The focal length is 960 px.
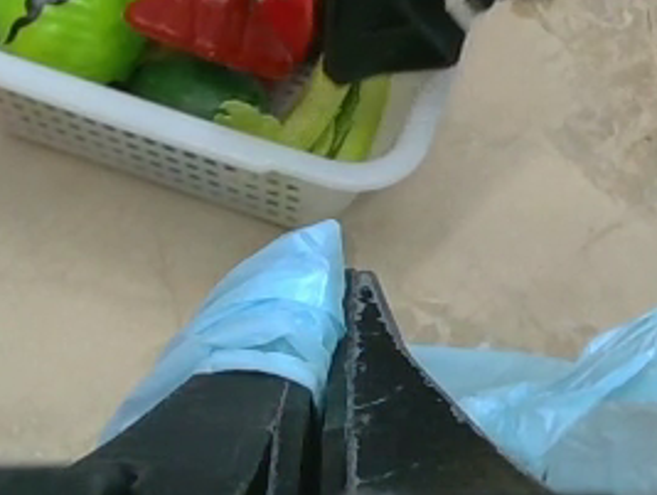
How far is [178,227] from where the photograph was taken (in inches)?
20.16

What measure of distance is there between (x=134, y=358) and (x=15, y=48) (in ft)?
0.508

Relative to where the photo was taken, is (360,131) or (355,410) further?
(360,131)

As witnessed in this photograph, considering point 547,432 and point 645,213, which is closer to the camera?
point 547,432

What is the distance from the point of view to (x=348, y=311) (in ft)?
0.404

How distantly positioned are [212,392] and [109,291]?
403mm

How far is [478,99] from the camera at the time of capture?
1.930 ft

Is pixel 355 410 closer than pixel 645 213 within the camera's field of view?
Yes

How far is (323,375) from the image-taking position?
102 millimetres

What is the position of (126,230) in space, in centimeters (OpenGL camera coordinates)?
(-10.4, 1.0, -50.7)

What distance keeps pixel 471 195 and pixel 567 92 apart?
114mm

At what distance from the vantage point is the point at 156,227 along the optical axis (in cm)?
51.0

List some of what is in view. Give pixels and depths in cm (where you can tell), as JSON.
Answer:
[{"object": "green fruit", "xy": [65, 11], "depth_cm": 43.6}, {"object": "basket", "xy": [212, 158]}]

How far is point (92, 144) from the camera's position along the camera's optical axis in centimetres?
49.8

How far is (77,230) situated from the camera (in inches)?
19.82

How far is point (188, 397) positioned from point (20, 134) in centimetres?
45.8

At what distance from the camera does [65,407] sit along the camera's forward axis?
45.4 cm

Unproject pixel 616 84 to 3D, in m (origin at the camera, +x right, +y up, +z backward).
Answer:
(0.189, 0.106, -0.612)
